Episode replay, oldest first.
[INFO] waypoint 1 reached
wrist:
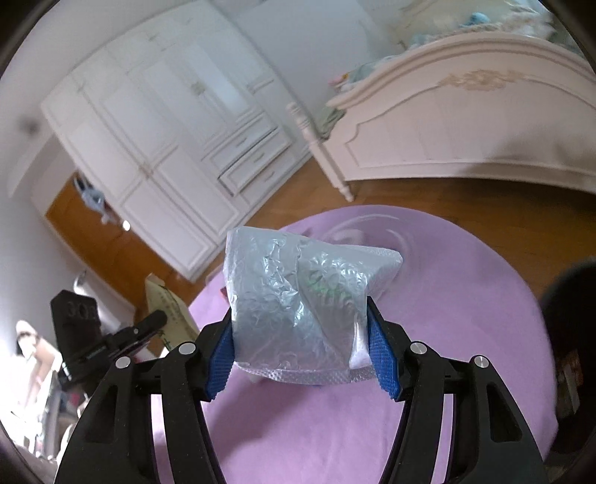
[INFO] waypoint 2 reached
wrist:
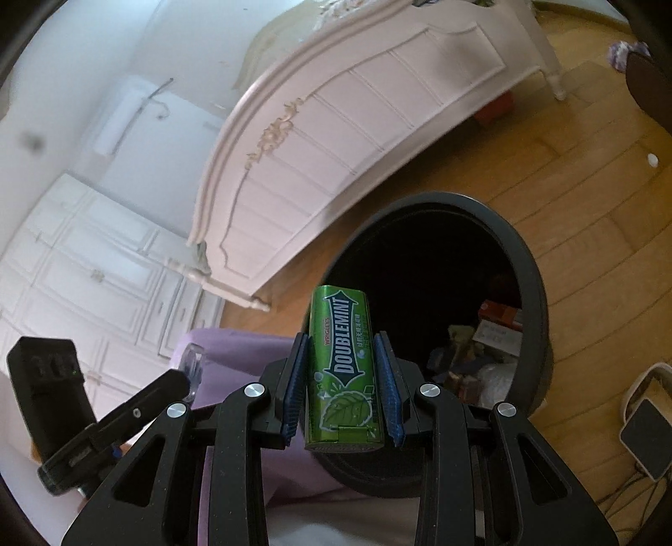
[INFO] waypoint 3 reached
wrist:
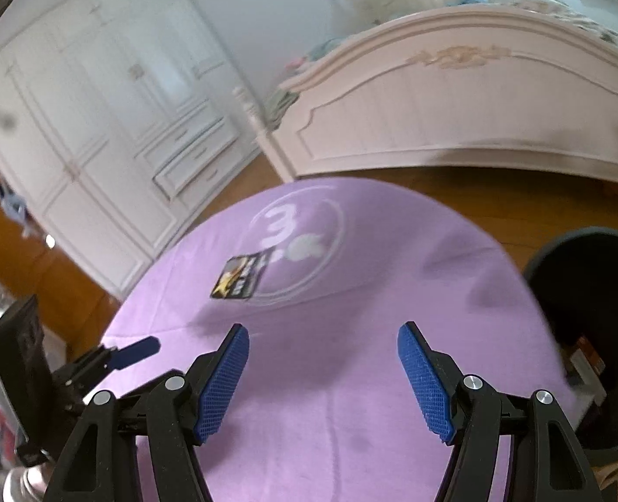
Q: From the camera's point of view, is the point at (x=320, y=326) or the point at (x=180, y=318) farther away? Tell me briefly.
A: The point at (x=180, y=318) is farther.
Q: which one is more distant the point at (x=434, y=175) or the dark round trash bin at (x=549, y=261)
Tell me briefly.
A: Farther: the point at (x=434, y=175)
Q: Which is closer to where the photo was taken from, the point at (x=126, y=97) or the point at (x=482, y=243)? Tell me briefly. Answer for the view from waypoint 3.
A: The point at (x=482, y=243) is the nearer one.
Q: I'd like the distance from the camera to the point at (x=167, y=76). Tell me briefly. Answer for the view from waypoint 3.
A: Looks like 5.6 feet.
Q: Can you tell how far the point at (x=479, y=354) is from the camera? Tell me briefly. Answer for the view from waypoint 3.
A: About 0.4 feet from the camera.
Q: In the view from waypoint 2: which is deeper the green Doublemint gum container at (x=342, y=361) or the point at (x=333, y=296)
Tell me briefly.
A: The point at (x=333, y=296) is farther.
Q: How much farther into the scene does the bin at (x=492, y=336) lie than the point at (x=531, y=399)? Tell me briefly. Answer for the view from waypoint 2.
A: The bin at (x=492, y=336) sits 0.8 feet further back.
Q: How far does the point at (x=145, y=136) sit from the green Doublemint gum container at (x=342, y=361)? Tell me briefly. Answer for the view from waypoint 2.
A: Somewhere around 11.0 feet.
